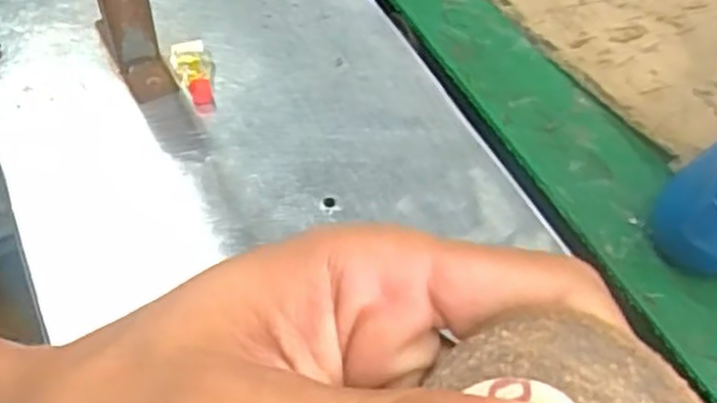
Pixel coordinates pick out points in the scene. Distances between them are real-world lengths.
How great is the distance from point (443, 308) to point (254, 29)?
17.54 inches

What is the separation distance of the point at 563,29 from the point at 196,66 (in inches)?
10.75

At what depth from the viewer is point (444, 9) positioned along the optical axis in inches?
22.66

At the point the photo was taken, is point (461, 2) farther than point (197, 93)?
Yes

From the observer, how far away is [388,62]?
1.777 feet

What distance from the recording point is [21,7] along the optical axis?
0.57 m

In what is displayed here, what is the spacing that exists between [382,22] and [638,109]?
19.1 centimetres

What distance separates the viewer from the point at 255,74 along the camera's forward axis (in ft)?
1.76

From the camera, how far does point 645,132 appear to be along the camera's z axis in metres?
0.50

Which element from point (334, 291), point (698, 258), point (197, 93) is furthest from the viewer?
point (197, 93)

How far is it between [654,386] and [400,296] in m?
0.05

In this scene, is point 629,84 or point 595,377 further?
point 629,84

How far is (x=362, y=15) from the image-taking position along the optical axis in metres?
0.57

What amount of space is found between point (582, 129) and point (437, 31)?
0.13m

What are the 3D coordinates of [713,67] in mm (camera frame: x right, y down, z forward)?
(251, -94, 552)

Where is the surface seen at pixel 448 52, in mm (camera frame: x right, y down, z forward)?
(63, -105, 539)

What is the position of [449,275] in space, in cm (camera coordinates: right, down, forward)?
(1.8, 1.5, 15.2)

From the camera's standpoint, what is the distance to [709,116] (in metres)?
0.52

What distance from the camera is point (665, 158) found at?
493mm

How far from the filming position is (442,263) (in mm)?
153

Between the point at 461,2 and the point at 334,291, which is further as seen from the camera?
the point at 461,2

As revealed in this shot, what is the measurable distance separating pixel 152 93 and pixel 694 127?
36.9 centimetres

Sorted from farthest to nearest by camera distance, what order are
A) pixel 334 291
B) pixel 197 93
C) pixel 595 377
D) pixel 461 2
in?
pixel 461 2 → pixel 197 93 → pixel 334 291 → pixel 595 377
